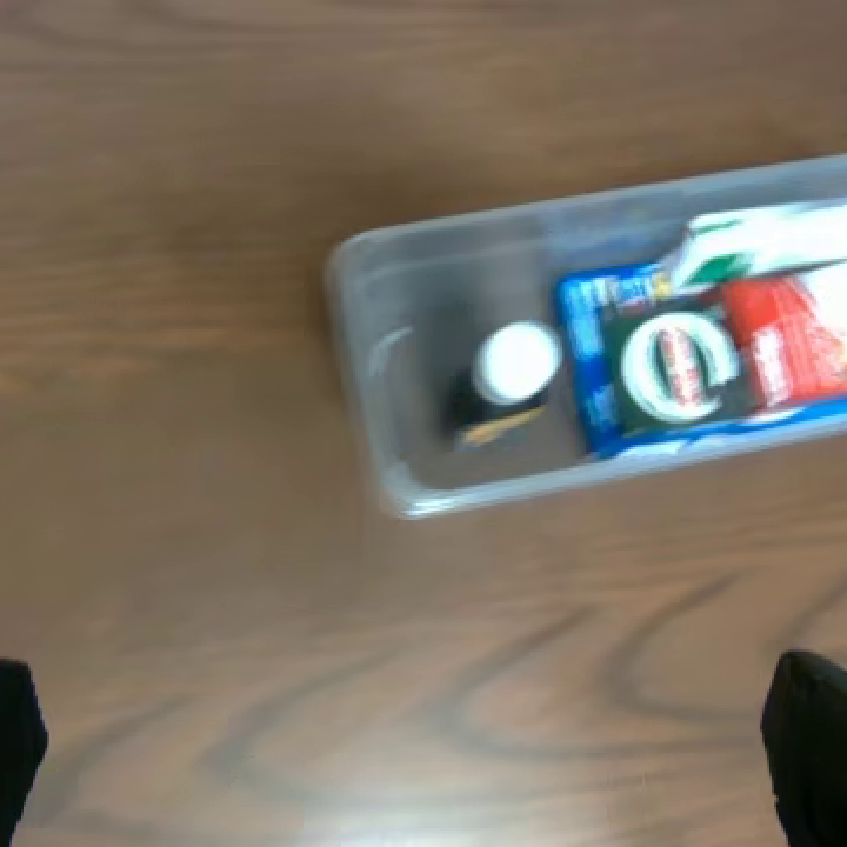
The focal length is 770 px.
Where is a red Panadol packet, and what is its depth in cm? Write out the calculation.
Location: (810, 318)
Endpoints: (804, 273), (825, 396)
Size in the image = √((825 - 804)² + (396 - 273)²) = 125 px
Actual size ≈ 6.5 cm
Depth = focal length · actual size / size in the image = 770 · 6.5 / 125 = 40.0 cm
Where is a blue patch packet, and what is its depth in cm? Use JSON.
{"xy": [605, 292], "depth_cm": 42.5}
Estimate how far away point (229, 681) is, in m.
0.398
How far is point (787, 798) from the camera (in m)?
0.090
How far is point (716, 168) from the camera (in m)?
0.486
